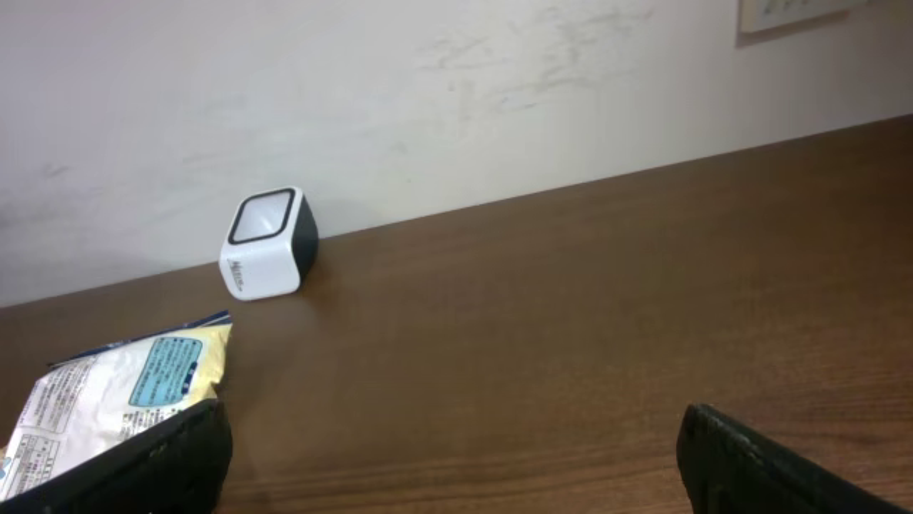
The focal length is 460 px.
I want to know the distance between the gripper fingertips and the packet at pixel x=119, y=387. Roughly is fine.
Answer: 0.35 meters
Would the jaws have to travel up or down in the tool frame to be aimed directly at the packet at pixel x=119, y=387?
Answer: down
